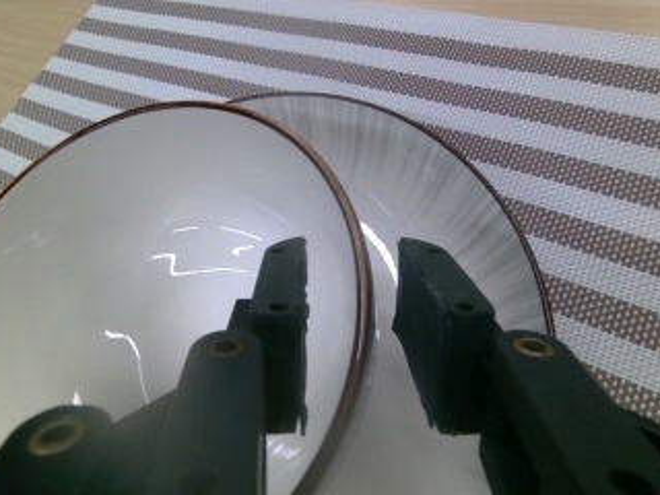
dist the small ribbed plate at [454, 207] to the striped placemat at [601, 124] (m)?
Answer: Around 0.072 m, point to point.
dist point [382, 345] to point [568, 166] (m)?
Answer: Around 0.091 m, point to point.
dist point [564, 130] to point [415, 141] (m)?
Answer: Around 0.063 m, point to point.
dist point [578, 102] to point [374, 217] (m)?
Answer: Around 0.089 m, point to point.
